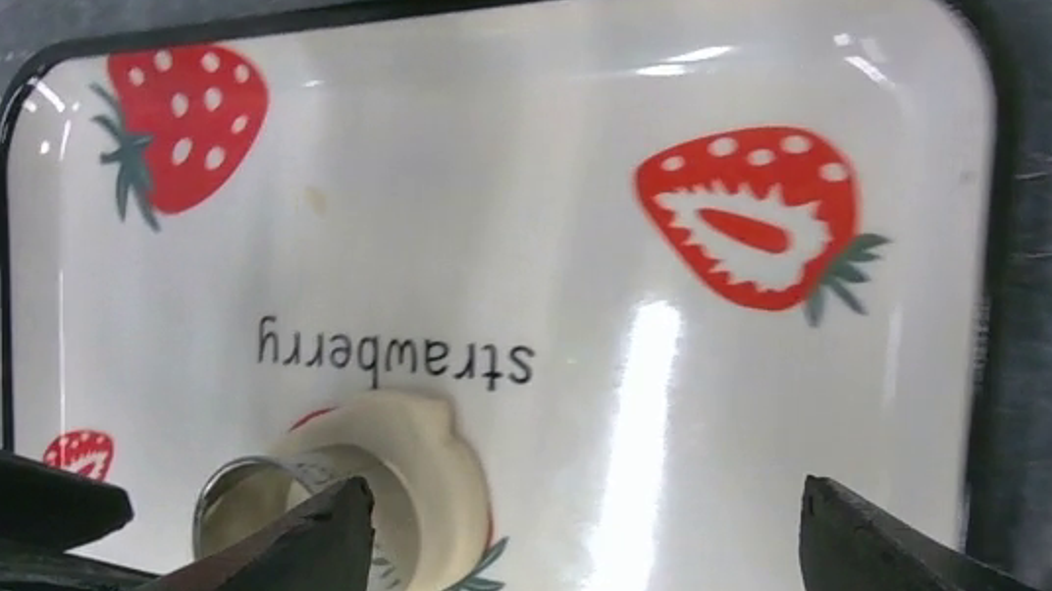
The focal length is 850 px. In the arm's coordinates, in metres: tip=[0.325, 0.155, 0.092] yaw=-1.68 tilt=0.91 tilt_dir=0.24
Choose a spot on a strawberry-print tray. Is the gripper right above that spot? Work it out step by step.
Strawberry-print tray: pixel (593, 203)
Going straight down, the gripper lands at: (717, 448)
Gap right in the image ~ -0.035 m
Gap up in the image ~ 0.068 m
Image right, in the arm's axes = (cos(yaw), sin(yaw)) = (cos(-1.68), sin(-1.68)) = (-0.109, -0.994)
Image up, in the arm's axes = (-sin(yaw), cos(yaw)) = (0.994, -0.109)
Move = gap right * image right + gap up * image up = -0.035 * (-0.109, -0.994) + 0.068 * (0.994, -0.109) = (0.071, 0.027) m
New position = tip + move = (0.325, 0.155) + (0.071, 0.027) = (0.396, 0.182) m
Length of the move = sqrt(0.071**2 + 0.027**2) = 0.076 m
Lined up (within 0.02 m)? 0.076 >= 0.02, so no
